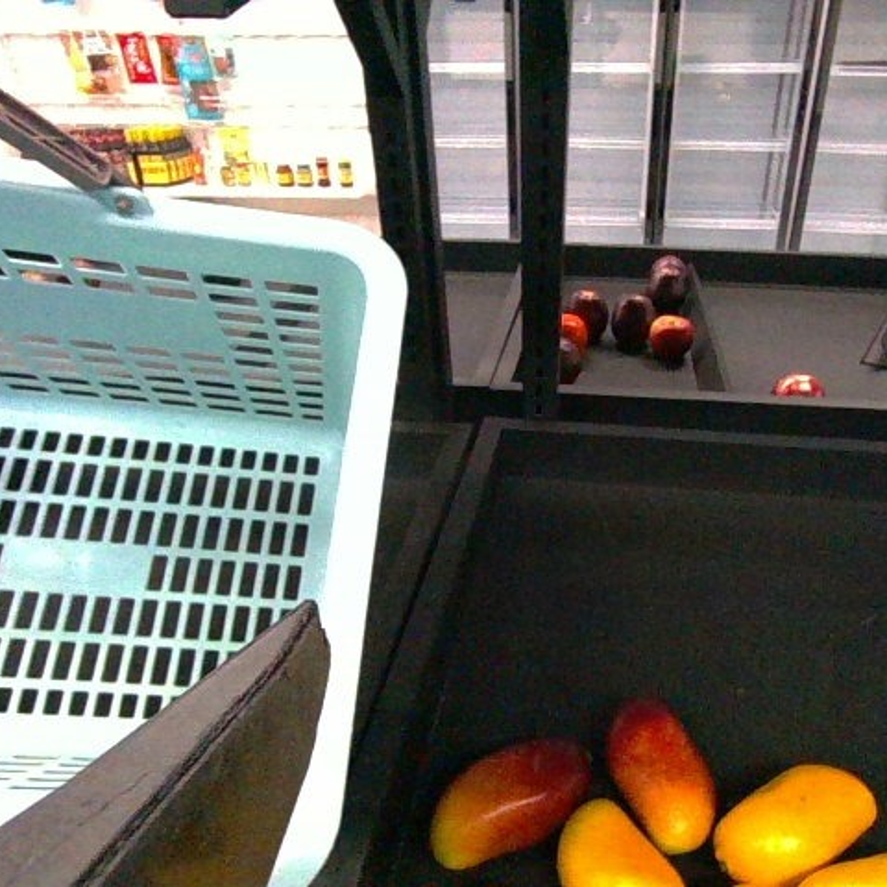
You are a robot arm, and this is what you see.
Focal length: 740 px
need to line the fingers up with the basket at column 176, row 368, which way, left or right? left
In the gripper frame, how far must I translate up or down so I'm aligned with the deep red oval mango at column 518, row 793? 37.6 cm down
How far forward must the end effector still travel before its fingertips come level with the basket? 31.5 cm
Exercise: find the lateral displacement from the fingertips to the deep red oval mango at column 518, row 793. 3.0 cm to the left
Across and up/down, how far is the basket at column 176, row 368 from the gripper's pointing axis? 22.5 cm to the left; 10.1 cm down
